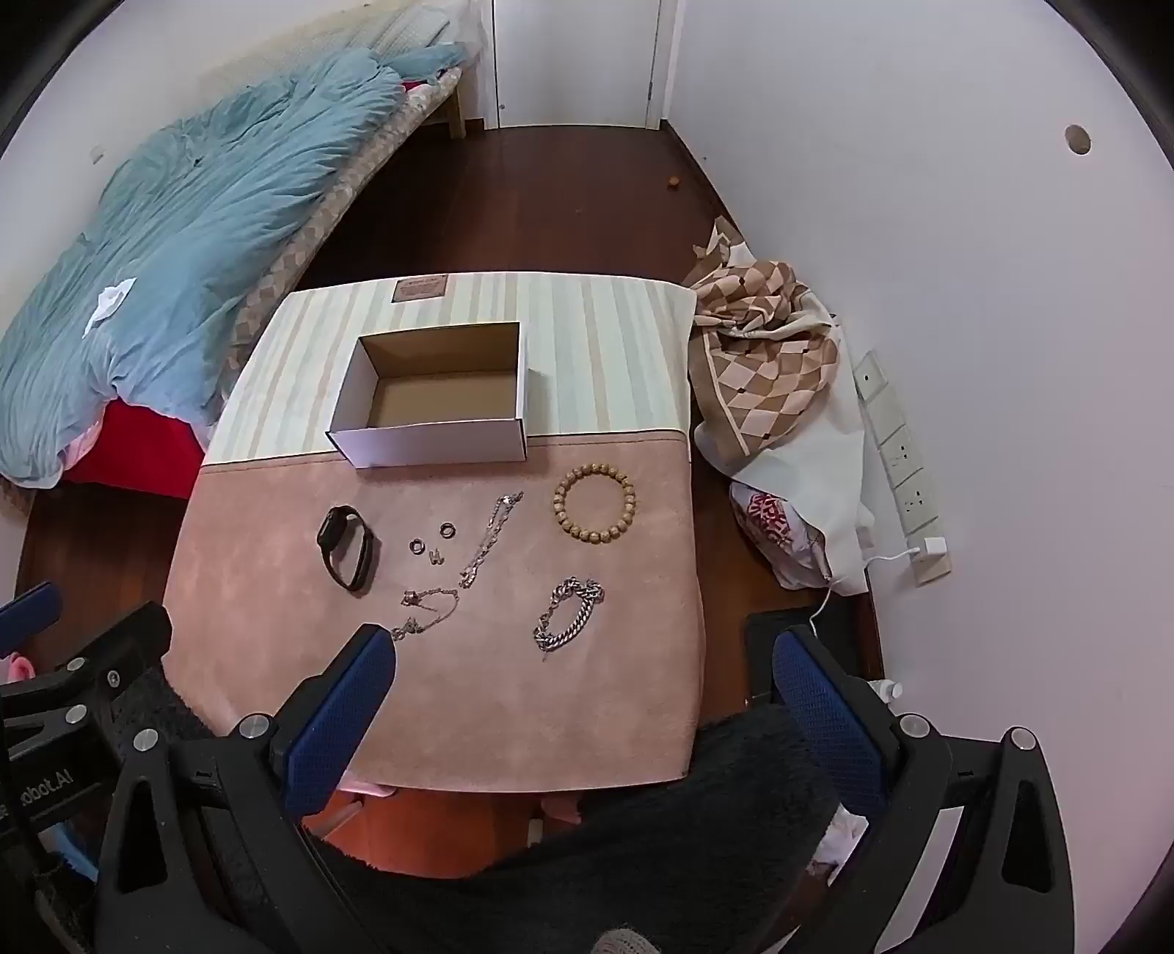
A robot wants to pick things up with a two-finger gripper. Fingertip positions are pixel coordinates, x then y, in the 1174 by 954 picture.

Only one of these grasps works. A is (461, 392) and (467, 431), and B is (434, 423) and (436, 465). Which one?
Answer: B

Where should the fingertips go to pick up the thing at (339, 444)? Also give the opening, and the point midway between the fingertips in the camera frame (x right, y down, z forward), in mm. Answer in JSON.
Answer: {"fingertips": [[409, 470], [426, 420]], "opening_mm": 54, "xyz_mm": [-147, -48, 383]}

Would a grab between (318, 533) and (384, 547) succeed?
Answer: Yes

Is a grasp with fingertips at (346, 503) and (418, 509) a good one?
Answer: No

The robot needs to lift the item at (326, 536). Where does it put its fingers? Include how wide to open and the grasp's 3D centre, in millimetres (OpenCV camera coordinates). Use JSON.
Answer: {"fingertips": [[318, 548], [379, 552]], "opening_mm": 67, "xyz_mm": [-216, 47, 373]}

